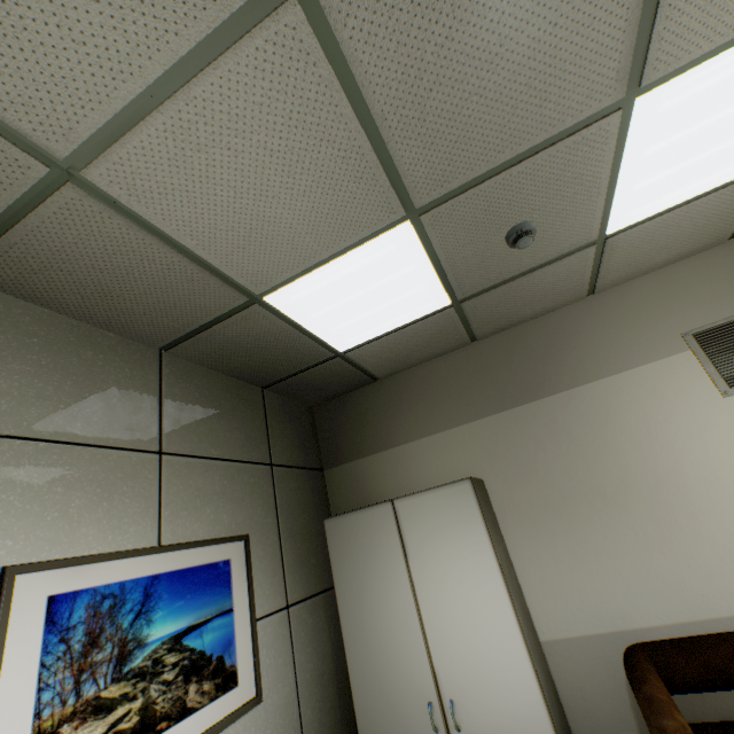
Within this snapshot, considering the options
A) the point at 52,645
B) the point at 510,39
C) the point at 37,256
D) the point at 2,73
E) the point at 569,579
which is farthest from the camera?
the point at 569,579

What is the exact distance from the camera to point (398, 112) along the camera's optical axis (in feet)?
4.54

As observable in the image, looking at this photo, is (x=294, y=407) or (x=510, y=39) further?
(x=294, y=407)

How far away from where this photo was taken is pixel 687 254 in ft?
9.27

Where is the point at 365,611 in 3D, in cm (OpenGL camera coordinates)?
(-1, -170, -255)

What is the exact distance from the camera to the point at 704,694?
2.17 m

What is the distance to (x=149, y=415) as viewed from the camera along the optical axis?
216 cm

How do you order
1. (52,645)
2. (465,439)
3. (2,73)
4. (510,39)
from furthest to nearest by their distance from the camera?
(465,439) → (52,645) → (510,39) → (2,73)

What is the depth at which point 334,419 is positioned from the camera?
380 cm

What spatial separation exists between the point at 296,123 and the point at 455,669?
2.98 metres

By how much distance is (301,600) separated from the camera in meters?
2.71

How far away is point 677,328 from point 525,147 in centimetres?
210

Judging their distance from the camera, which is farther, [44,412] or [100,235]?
[44,412]

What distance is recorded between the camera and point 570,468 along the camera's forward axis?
279 cm

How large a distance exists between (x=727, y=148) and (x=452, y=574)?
2.87 meters

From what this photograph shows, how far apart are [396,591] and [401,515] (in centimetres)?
49

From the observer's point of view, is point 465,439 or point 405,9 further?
point 465,439

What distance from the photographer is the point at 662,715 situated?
1570 millimetres

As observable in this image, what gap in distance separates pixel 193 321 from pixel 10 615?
1489mm

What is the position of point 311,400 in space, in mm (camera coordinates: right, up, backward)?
(-575, -349, -3791)

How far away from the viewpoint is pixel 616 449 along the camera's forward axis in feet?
8.89

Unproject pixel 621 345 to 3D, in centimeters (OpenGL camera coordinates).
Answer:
(200, 17, -290)

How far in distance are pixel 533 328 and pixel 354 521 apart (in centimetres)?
221
